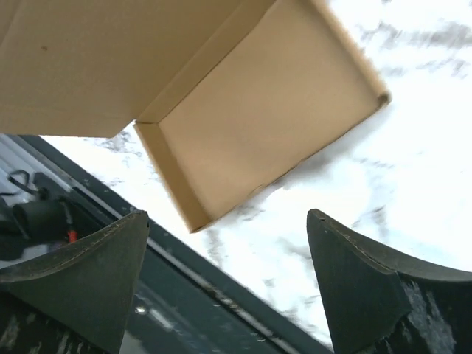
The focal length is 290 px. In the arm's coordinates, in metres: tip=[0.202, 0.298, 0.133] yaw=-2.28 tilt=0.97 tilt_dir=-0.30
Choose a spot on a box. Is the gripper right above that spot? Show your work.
Box: at (234, 88)
Spot straight below the gripper: (299, 199)
Error right in the image ≈ -0.062 m
Error up in the image ≈ 0.104 m
Image right, in the arm's axes = (cos(yaw), sin(yaw)) = (cos(-2.28), sin(-2.28)) = (-0.651, -0.759)
Image up, in the arm's axes = (-sin(yaw), cos(yaw)) = (0.759, -0.651)
Move = error right * image right + error up * image up = -0.062 * (-0.651, -0.759) + 0.104 * (0.759, -0.651) = (0.119, -0.021) m
New position = tip + move = (0.202, 0.298) + (0.119, -0.021) = (0.321, 0.277) m
Distance to move = sqrt(0.119^2 + (-0.021)^2) = 0.121 m
Lined up (within 0.02 m)? 0.121 >= 0.02, so no
